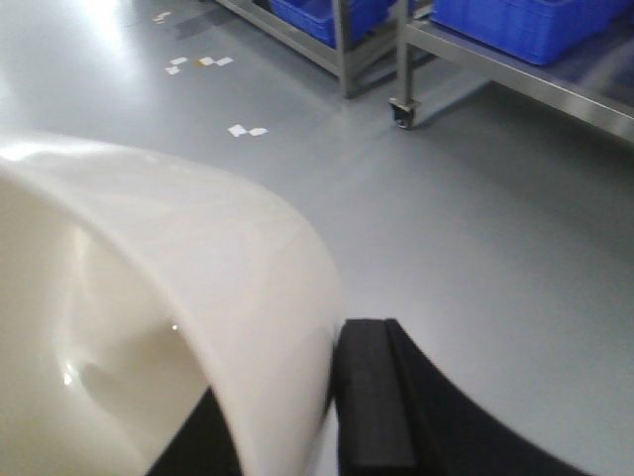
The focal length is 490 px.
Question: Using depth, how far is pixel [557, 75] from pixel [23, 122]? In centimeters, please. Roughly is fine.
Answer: 195 cm.

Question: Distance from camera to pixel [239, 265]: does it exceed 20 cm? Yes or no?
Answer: No.

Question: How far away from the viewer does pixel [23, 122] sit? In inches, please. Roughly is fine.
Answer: 79 in.

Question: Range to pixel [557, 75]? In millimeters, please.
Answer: 1164 mm.

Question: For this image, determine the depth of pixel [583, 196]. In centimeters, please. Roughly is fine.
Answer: 138 cm.

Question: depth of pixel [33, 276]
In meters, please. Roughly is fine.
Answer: 0.17 m.

